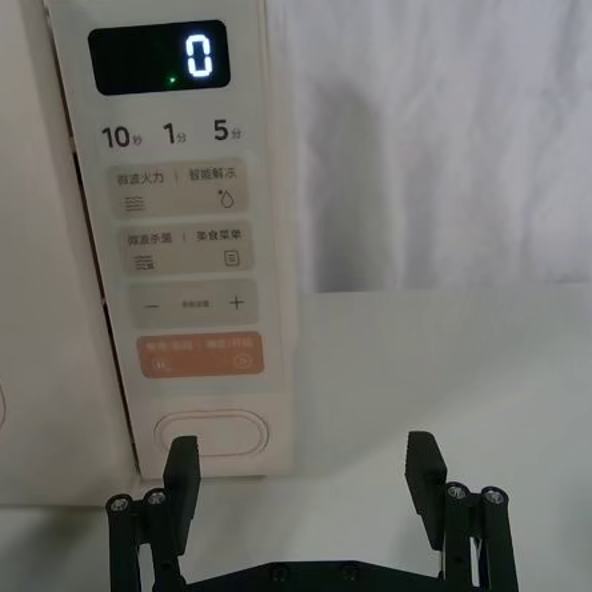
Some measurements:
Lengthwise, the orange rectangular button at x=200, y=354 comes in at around 6 centimeters.
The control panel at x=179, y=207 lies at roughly 22 centimeters from the camera.
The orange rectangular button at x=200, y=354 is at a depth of 25 centimeters.
